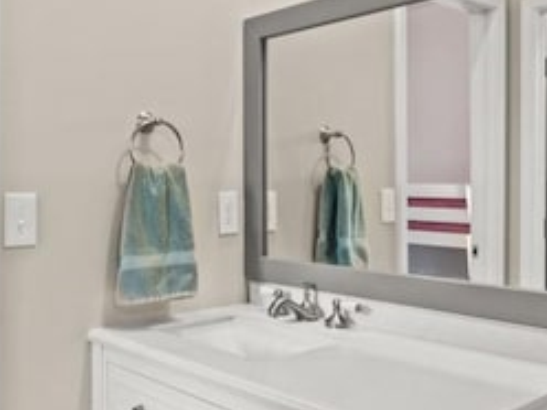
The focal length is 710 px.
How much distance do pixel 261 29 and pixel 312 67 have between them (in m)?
0.20

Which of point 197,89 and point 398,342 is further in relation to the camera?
point 197,89

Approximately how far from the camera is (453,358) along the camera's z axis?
150cm

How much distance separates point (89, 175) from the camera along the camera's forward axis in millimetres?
1724

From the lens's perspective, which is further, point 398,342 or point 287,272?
point 287,272

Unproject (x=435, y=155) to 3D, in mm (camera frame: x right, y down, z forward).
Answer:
(384, -120, 1714)

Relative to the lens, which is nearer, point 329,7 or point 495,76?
point 495,76

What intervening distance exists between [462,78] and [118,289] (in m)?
0.97

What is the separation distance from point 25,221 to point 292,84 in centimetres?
82

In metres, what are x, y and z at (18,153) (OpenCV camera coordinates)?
(-0.59, -0.12, 1.60)

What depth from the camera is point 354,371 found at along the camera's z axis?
4.60 ft

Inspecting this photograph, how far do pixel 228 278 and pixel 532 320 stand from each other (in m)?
0.88

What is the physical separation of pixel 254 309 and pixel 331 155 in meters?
0.49

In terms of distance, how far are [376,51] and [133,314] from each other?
0.92m

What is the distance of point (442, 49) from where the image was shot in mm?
1676

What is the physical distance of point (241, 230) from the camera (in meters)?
2.07

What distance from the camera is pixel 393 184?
5.93ft

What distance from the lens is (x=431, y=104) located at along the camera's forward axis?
172 cm

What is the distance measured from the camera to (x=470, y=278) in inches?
63.0

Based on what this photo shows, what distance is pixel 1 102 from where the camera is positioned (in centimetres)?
156

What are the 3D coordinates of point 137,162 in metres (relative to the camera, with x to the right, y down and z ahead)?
(-0.35, -0.11, 1.80)
